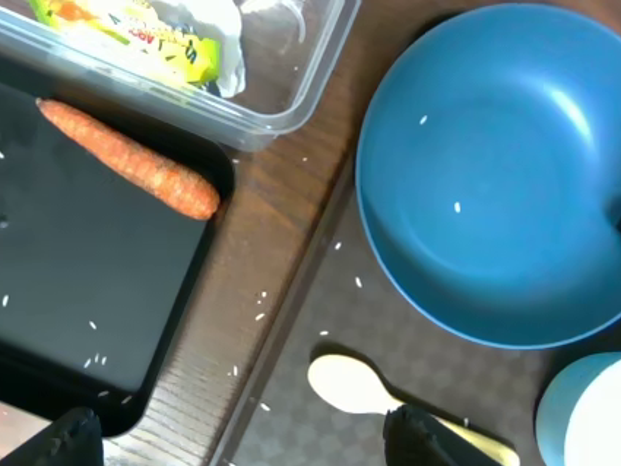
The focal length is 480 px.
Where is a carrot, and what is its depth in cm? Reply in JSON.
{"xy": [127, 158], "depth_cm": 29.2}
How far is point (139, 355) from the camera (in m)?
0.313
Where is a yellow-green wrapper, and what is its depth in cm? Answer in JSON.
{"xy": [135, 22], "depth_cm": 25.5}
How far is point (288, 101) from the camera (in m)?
0.318
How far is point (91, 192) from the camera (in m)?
0.311
